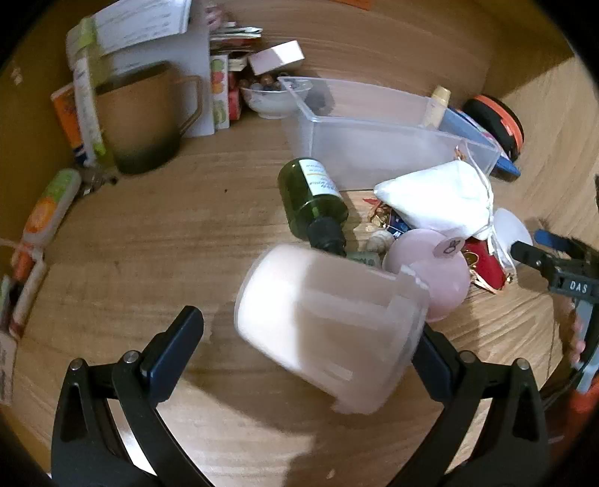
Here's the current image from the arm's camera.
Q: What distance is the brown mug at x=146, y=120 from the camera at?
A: ~16.7 cm
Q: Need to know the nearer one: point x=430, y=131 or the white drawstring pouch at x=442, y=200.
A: the white drawstring pouch at x=442, y=200
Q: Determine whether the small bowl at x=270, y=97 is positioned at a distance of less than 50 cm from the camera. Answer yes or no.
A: yes
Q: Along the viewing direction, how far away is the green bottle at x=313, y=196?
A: ~14.0 cm
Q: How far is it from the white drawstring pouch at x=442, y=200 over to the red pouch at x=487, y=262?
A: ~9.5 cm
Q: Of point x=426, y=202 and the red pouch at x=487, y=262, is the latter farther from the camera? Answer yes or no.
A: yes
